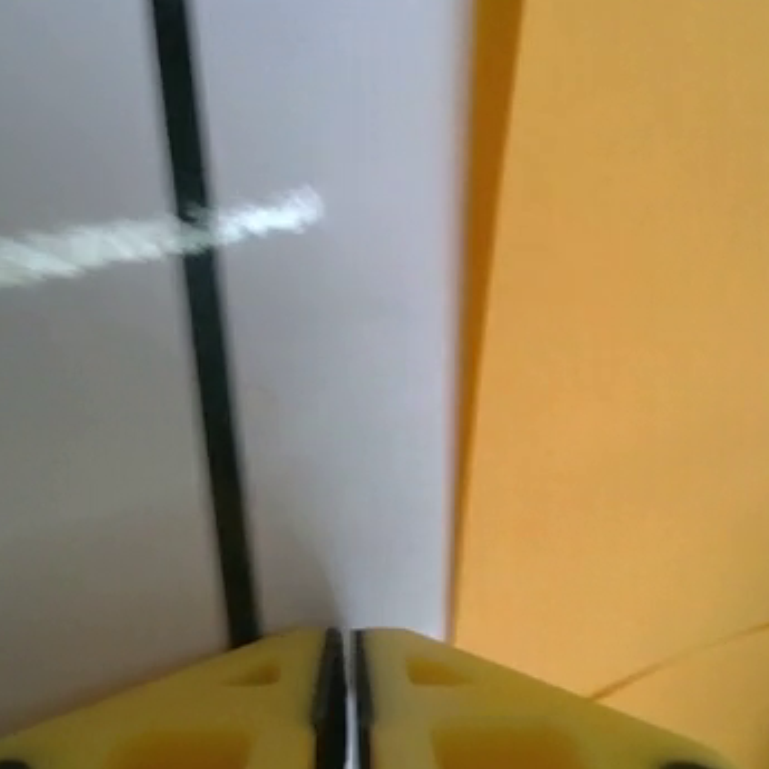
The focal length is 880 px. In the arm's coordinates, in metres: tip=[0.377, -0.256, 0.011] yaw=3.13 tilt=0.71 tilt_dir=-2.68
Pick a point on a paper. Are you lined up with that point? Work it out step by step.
Paper: at (732, 123)
Going straight down, the gripper lands at: (338, 663)
Offset right in the picture: about 0.063 m
Offset up in the picture: about 0.060 m
Picture right, in the arm's axes = (cos(yaw), sin(yaw)) = (cos(3.13), sin(3.13)) = (-1.000, 0.012)
Picture up, in the arm's axes = (-sin(yaw), cos(yaw)) = (-0.012, -1.000)
Move = offset right * picture right + offset up * picture up = 0.063 * (-1.000, 0.012) + 0.060 * (-0.012, -1.000) = (-0.064, -0.059) m
Target = tip + move = (0.377, -0.256) + (-0.064, -0.059) = (0.313, -0.315) m
Distance to move = sqrt((-0.064)^2 + (-0.059)^2) = 0.087 m
Lined up (within 0.02 m)? 0.087 >= 0.02, so no
